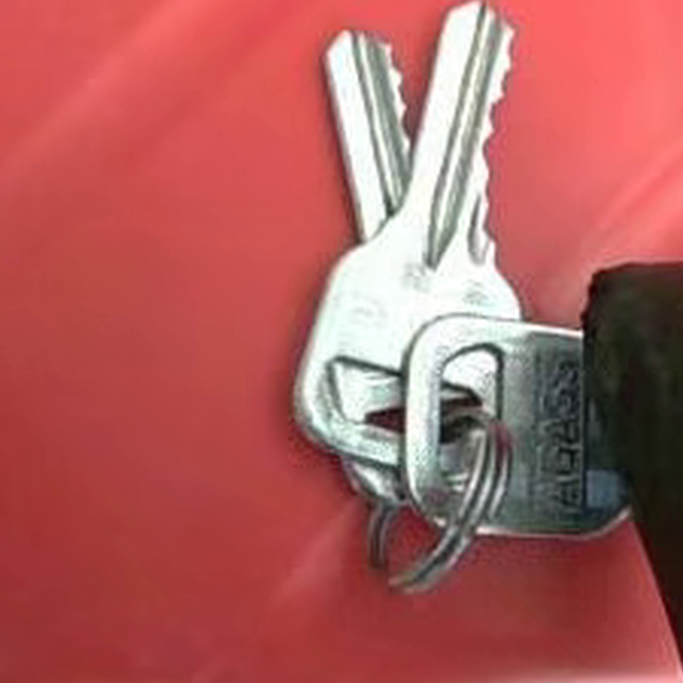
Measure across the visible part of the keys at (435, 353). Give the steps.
Actual span ≈ 4.6 cm
Edges: (357, 34), (480, 536)
Span in the image = √((480 - 357)² + (536 - 34)²) = 517 px
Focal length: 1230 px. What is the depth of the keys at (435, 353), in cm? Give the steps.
Depth = focal length · actual span / span in the image = 1230 · 4.6 / 517 = 10.9 cm
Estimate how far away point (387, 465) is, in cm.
10.2
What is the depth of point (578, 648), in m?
0.104
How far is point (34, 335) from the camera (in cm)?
11.0
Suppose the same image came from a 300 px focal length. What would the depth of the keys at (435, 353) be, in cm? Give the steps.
Depth = focal length · actual span / span in the image = 300 · 4.6 / 517 = 2.7 cm
